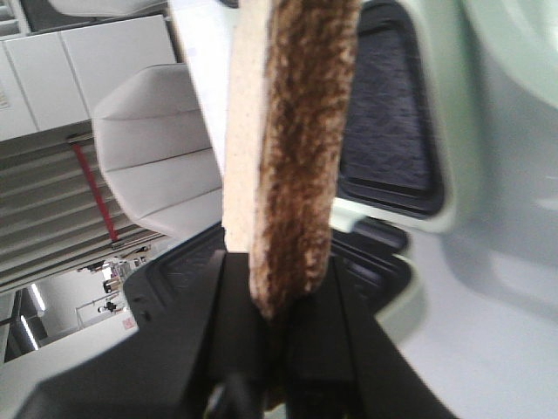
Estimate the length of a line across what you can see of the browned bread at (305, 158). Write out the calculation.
Physical size ≈ 1.6 cm
Opposite edges: (261, 153), (338, 162)
Apparent size = √((338 − 261)² + (162 − 153)²) = 78 px
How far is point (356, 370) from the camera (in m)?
0.074
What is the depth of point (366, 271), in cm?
27.4
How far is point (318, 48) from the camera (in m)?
0.078
